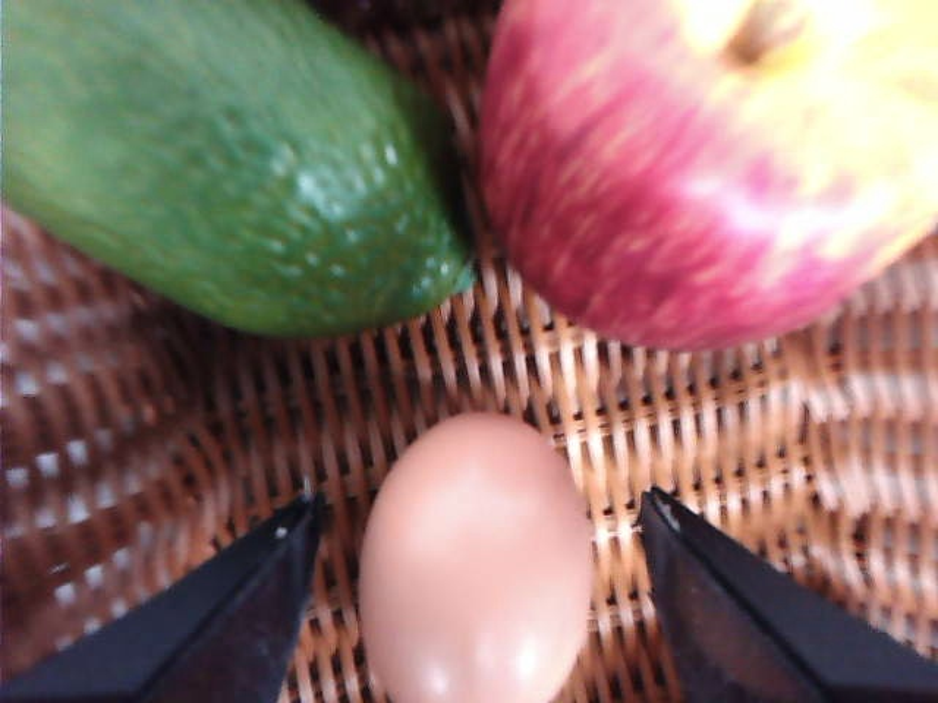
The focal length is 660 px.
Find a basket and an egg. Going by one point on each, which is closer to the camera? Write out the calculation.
Basket: at (161, 428), depth ≈ 13.1 cm
Egg: at (477, 571), depth ≈ 11.0 cm
Comparison: 11.0 < 13.1
Closer to the camera: egg
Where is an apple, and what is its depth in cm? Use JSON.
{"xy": [705, 167], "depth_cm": 7.4}
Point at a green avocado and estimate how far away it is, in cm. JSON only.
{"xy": [223, 150], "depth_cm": 8.7}
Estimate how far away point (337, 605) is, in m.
0.15
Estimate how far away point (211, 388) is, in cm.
14.1
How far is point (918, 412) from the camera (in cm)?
13.0
